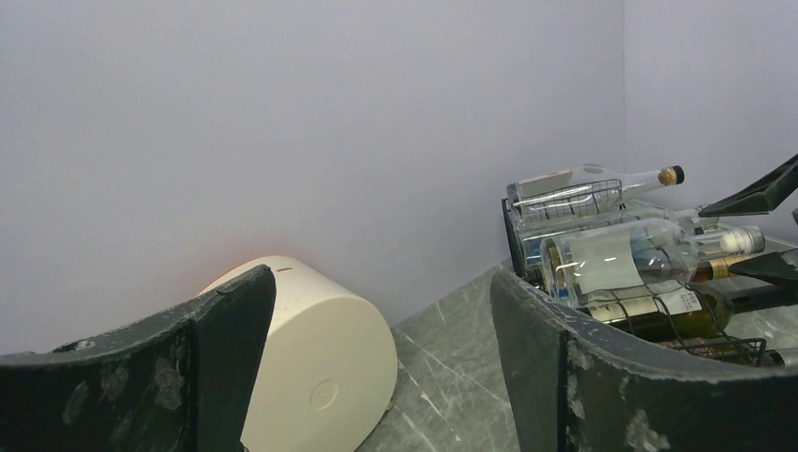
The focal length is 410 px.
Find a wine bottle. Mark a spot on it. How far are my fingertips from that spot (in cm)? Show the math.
Where the fingertips would meet: pixel (381, 276), depth ≈ 14.9 cm
Wine bottle: pixel (632, 259), depth ≈ 52.4 cm
Forward = object depth - fingertip depth = 52.4 - 14.9 = 37.5 cm
Right of the fingertips ≈ 31.2 cm
Down from the fingertips ≈ 2.3 cm
Total distance = √(forward² + right² + down²) = √(37.5² + 31.2² + 2.3²) = 48.8 cm
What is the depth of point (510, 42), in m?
0.667
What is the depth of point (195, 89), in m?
0.495
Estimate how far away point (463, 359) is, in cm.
62.8
